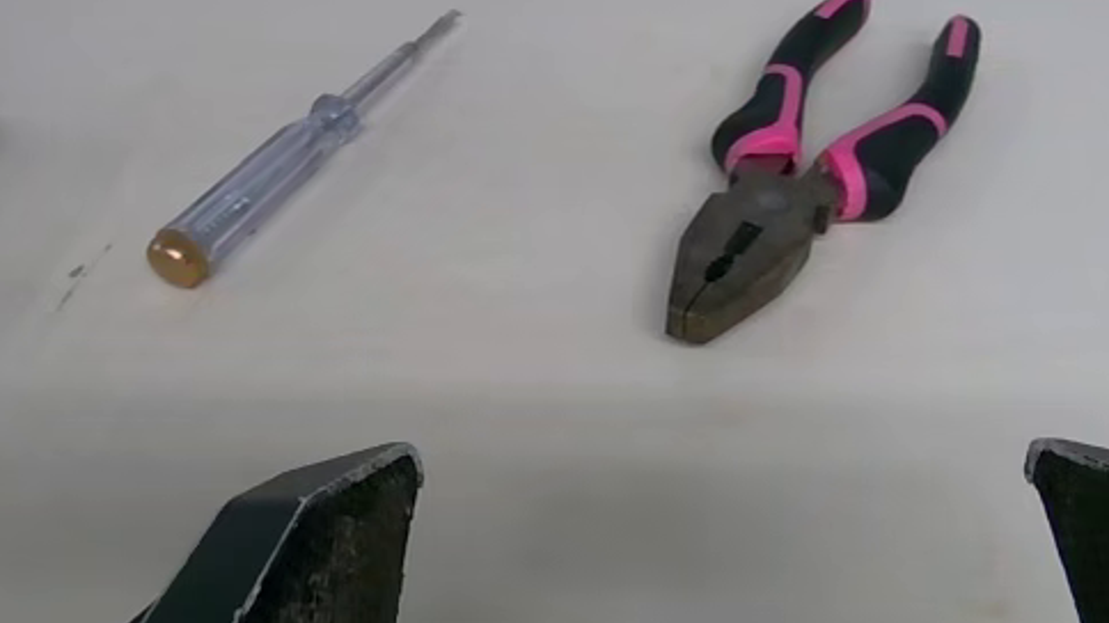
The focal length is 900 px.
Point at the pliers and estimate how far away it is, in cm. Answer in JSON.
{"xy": [745, 246], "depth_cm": 19.7}
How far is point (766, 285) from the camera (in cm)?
19.6
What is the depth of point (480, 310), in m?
0.204
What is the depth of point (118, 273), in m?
0.211
